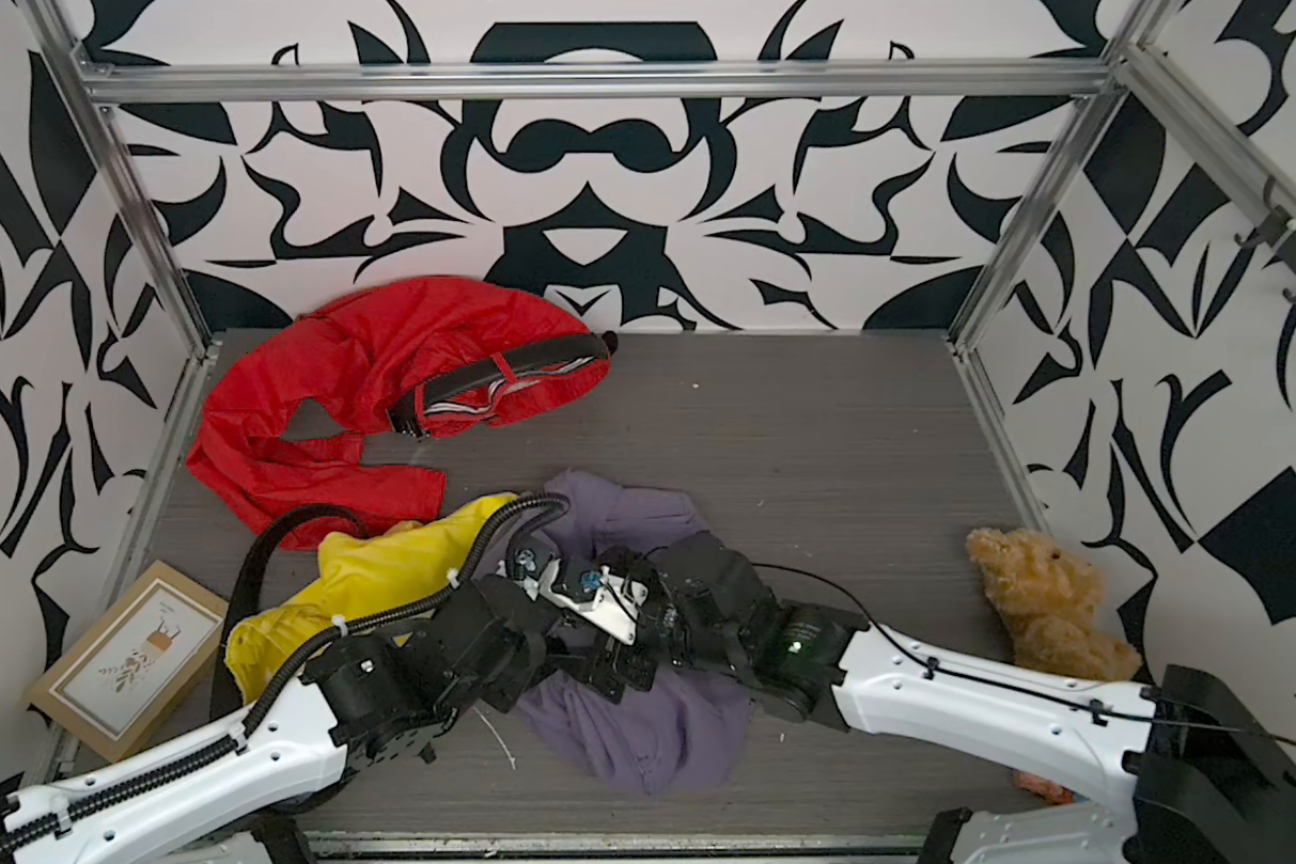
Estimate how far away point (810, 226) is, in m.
1.129
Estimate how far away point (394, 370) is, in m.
1.062
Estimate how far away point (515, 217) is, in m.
1.113
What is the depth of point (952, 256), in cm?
115.6
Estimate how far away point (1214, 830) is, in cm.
41.2
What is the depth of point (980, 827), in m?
0.656
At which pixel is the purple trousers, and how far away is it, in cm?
(684, 727), 79.1 cm
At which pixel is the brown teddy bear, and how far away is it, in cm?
(1046, 596), 87.7 cm
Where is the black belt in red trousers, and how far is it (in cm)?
(407, 415), 103.1 cm
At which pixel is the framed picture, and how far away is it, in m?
(127, 666), 0.895 m
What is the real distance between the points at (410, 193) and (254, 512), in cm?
46.2
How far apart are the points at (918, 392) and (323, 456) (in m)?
0.851
